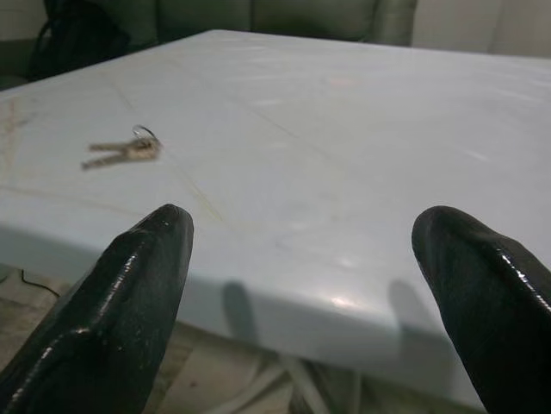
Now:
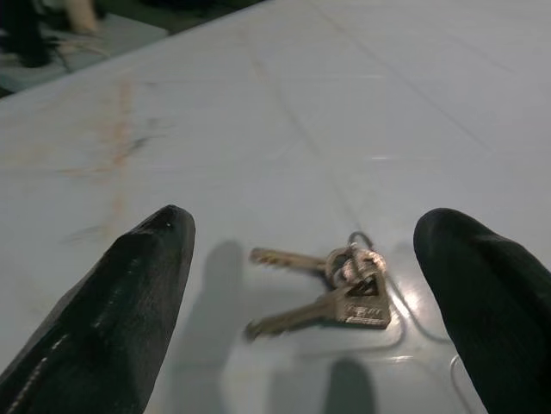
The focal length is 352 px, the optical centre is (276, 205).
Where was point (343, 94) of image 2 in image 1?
[164, 94]
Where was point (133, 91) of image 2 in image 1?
[19, 104]
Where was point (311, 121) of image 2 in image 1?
[139, 105]
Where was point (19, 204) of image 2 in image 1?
out of view
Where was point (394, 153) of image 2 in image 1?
[185, 112]
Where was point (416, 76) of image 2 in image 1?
[216, 83]
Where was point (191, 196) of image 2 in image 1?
[58, 136]
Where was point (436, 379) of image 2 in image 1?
[171, 167]
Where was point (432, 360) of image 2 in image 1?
[172, 164]
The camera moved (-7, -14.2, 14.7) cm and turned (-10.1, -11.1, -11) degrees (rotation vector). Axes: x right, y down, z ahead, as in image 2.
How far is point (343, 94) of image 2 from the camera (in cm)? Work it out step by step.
In image 1: (164, 94)
Lens distortion: small
With the camera's turn undone = (164, 94) rotated by (10.1, 11.1, 11) degrees = (259, 13)
Shift in x = 259 − 343 = -84 px
Pixels from centre = 259 − 276 = -17 px
Depth = (focal length × move right − pixels from centre × move ahead) ÷ shift = (352 × (-7) − (-17) × 14.7) ÷ (-84) = (-2464 − (-249.9)) ÷ (-84) = -2214.1 ÷ (-84) = 26.4 cm
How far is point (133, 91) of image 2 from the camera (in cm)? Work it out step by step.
In image 1: (19, 104)
Lens distortion: small
With the camera's turn undone = (19, 104) rotated by (10.1, 11.1, 11) degrees = (124, 8)
Shift in y = 8 − 91 = -83 px
Pixels from centre = 8 − 205 = -197 px
Depth = (focal length × move down − pixels from centre × move ahead) ÷ shift = (352 × (-14.2) − (-197) × 14.7) ÷ (-83) = (-4998.4 − (-2895.9)) ÷ (-83) = -2102.5 ÷ (-83) = 25.3 cm
